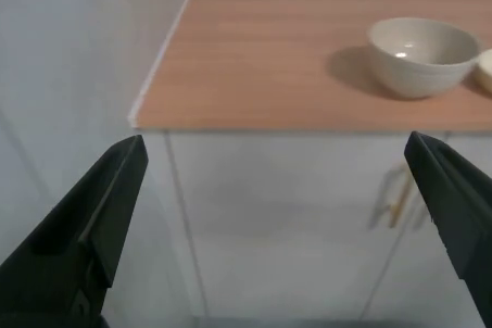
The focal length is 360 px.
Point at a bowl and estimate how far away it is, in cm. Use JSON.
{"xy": [423, 52], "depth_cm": 52.5}
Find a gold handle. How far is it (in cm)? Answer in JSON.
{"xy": [396, 209], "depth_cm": 57.3}
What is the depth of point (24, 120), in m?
0.266
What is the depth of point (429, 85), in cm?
44.1
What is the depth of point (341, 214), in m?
0.609
